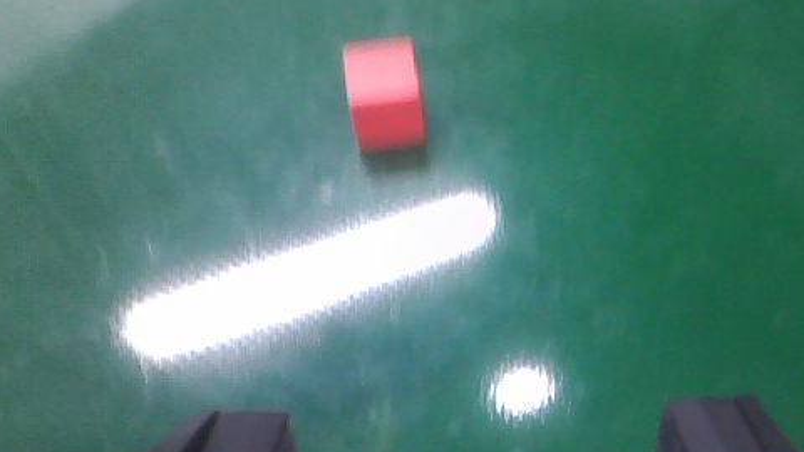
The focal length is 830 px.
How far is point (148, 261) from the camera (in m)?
0.383
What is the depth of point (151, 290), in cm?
37.4
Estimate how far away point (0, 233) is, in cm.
39.6
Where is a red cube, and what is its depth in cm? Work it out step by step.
Pixel: (382, 76)
Edge pixels: (377, 41), (391, 147)
Size in the image = √((391 − 377)² + (147 − 41)²) = 107 px
Actual size ≈ 5.3 cm
Distance = focal length × actual size / size in the image = 830 × 5.3 / 107 = 41.1 cm
